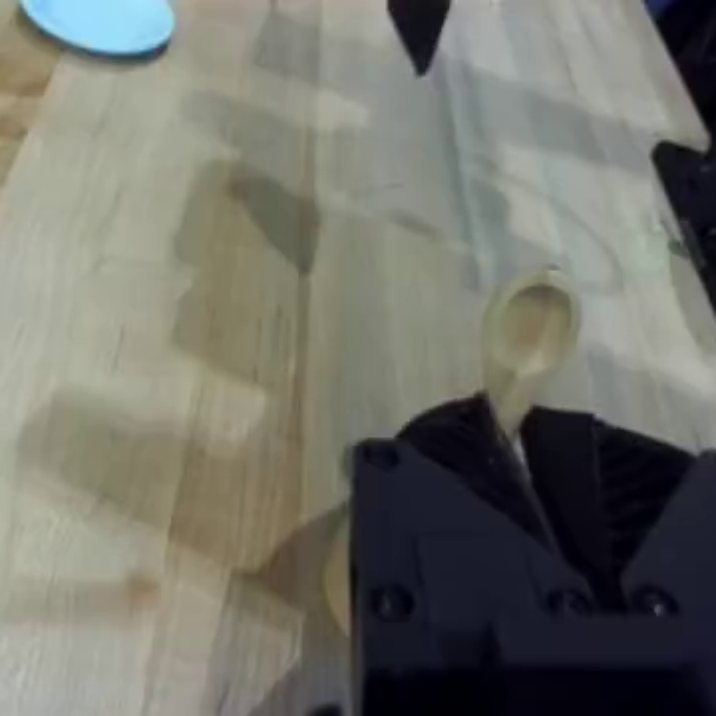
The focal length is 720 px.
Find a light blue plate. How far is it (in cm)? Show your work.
Location: (110, 28)
Edge pixels: (42, 27), (172, 27)
Size in pixels = 172 − 42 = 130 px
True size ≈ 6.9 cm
Depth = focal length × true size / size in pixels = 720 × 6.9 / 130 = 38.2 cm
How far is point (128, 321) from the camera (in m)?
0.290
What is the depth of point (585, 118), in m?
0.513
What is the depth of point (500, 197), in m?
0.423
